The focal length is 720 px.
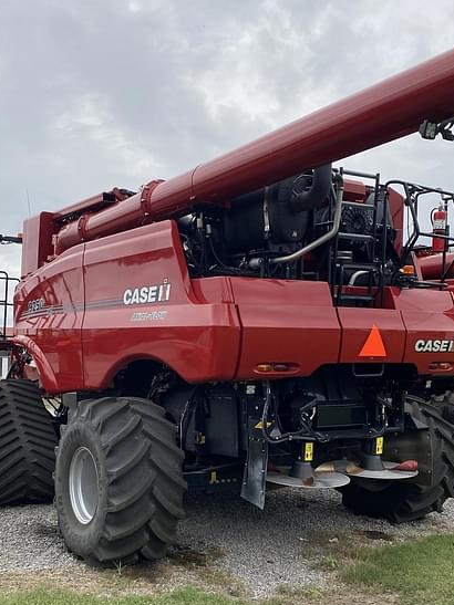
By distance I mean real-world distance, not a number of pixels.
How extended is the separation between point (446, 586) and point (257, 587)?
1201 mm

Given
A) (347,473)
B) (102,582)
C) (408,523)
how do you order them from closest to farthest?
(102,582) → (347,473) → (408,523)

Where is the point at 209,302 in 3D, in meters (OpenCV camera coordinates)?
(-0.11, 0.00, 4.51)

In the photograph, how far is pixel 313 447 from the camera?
16.9 ft

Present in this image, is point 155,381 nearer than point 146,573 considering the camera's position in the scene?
No

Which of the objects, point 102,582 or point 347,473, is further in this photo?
point 347,473

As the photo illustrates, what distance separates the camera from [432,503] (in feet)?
20.0

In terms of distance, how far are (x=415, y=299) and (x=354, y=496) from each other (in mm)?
2014

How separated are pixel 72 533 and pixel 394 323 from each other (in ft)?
9.04

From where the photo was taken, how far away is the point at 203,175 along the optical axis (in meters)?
4.94

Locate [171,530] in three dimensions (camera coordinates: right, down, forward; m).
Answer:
(-0.37, 1.50, 4.59)

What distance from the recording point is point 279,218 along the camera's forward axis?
5.00m

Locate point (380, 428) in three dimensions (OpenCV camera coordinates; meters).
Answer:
(1.17, 0.96, 5.44)

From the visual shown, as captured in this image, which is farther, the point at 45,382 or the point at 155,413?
the point at 45,382

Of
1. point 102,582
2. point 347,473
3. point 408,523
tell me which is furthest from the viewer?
point 408,523

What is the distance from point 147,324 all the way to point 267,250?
3.29ft

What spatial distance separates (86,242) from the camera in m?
6.21

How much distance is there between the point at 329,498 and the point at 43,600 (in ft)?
12.8

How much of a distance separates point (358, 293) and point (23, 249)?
408 cm

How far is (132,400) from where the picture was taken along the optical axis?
16.1 ft

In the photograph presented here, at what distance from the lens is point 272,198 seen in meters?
4.96

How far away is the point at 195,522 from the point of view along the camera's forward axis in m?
6.04

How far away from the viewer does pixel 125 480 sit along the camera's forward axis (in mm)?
4543
